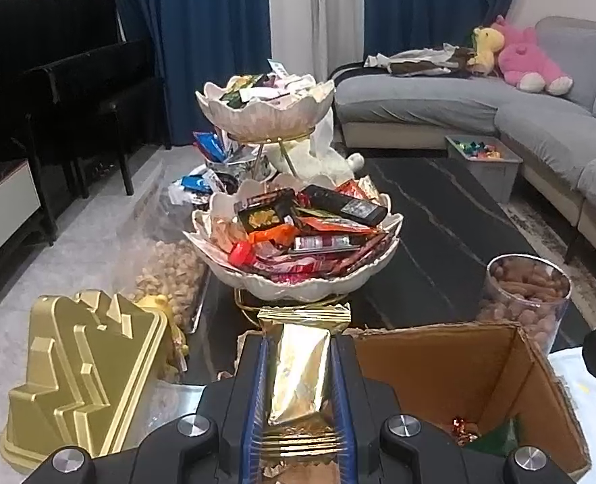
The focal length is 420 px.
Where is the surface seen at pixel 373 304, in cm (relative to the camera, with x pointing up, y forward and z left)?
(-8.8, 57.2, -10.6)

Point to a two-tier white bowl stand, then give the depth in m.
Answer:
[296, 291], 0.456 m

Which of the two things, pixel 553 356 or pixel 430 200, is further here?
pixel 430 200

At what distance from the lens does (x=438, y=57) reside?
2.024 m

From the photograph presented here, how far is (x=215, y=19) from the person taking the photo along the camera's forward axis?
2.169m

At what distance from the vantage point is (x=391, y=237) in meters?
0.518

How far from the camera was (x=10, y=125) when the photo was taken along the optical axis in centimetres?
135.2

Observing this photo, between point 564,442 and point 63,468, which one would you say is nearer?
point 63,468

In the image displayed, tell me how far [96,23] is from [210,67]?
790mm

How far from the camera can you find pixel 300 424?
10.2 cm

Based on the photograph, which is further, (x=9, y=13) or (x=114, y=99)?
(x=114, y=99)

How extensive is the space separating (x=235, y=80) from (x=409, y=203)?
1.401 feet

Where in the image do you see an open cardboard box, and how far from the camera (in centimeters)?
(526, 378), 29.0 centimeters

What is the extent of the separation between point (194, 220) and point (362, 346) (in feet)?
1.072

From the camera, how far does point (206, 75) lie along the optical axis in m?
2.336

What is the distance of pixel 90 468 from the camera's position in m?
0.062

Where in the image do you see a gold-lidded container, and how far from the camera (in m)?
[80,378], 0.289 m

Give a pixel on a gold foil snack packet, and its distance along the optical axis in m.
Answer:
(300, 374), 0.111 m

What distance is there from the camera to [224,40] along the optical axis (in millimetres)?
2231

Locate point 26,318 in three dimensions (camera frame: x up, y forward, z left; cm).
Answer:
(-25.8, 116.4, 91.1)

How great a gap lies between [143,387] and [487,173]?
161.4cm
